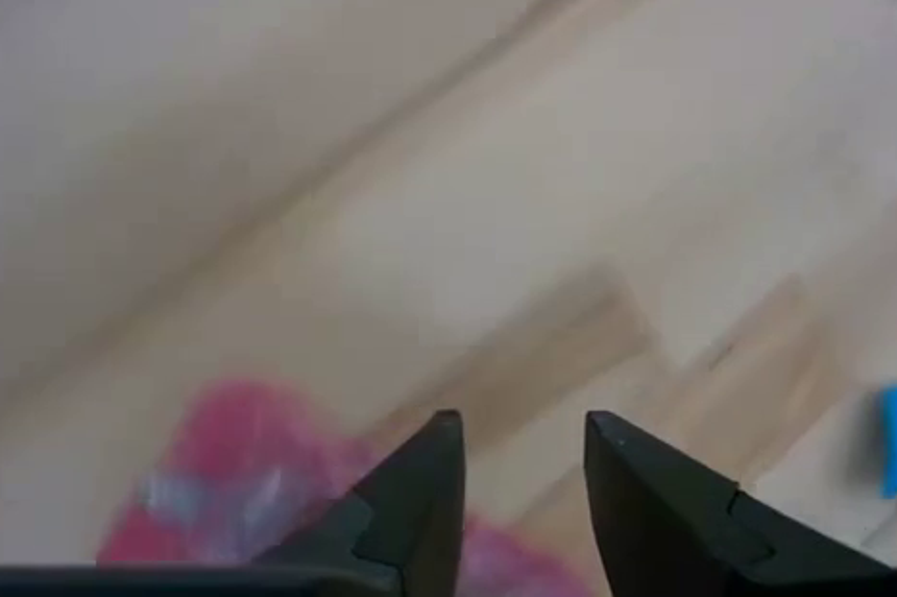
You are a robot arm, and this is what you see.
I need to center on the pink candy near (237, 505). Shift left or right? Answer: Pretty sure it's left.
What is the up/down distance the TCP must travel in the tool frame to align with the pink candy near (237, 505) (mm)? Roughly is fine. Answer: Nudge it 34mm down.
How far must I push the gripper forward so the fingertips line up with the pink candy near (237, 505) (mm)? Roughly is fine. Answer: About 26mm along the axis.
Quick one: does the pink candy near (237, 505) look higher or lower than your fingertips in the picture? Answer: In the picture, the pink candy near (237, 505) appears lower than the fingertips.
